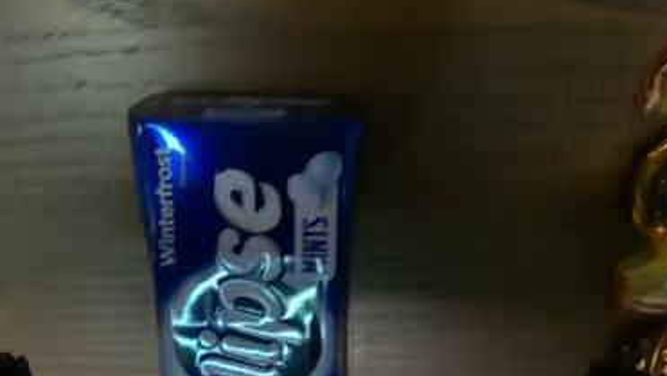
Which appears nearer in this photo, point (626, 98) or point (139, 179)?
point (139, 179)

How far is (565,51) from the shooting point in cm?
11.4

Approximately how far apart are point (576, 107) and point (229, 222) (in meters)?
0.07

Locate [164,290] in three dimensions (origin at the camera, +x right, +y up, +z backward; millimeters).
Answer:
(-28, -17, -98)

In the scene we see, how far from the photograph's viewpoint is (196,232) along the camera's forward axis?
95 millimetres

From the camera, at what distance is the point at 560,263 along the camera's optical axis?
12.7 cm

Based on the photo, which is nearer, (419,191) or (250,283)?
(250,283)

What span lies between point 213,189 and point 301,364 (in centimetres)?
3.3

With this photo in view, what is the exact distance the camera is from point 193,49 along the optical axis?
4.40 inches

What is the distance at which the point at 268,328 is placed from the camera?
0.324 feet

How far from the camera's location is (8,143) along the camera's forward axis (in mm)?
116

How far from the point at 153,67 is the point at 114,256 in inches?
1.63

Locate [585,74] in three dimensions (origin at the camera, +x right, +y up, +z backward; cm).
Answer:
(4.9, 2.2, -11.5)

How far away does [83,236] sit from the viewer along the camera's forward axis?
0.12m

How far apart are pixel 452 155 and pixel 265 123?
0.04 meters

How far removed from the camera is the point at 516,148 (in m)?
0.12
